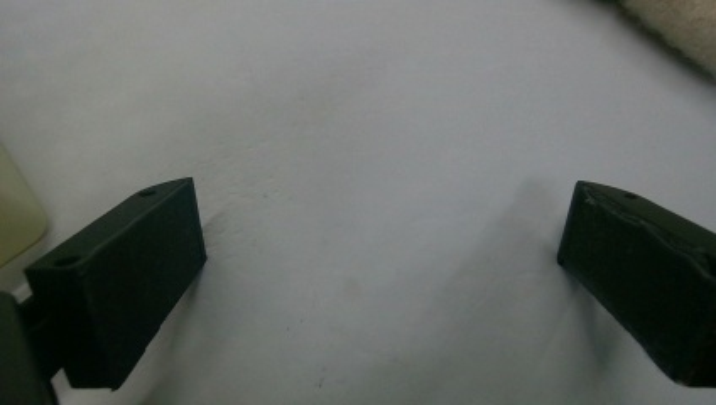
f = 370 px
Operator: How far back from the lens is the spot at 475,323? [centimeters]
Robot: 9.0
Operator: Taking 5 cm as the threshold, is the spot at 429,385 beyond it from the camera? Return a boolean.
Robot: True
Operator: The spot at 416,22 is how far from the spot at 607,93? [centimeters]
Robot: 6.9
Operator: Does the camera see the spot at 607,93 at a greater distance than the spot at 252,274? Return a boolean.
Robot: True
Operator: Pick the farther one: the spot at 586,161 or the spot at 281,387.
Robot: spot at 586,161
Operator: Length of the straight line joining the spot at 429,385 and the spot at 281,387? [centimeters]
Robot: 3.4
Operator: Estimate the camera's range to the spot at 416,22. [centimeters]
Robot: 13.1
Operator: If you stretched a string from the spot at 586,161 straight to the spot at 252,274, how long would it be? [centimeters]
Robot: 10.2
